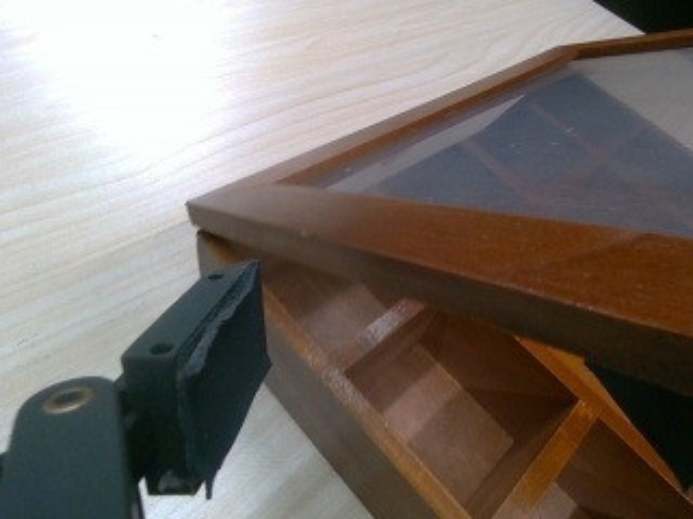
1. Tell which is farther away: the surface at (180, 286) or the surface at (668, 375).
the surface at (180, 286)
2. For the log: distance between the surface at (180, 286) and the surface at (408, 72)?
23.6 cm
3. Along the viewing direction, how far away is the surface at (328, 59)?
33.5 cm
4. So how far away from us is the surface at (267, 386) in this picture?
18.8 cm
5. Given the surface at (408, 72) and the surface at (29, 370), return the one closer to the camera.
the surface at (29, 370)
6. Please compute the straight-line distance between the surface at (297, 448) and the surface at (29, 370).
10.1 cm
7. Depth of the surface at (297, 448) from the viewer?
17.7 cm
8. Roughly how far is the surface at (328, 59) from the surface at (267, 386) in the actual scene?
24.3 cm
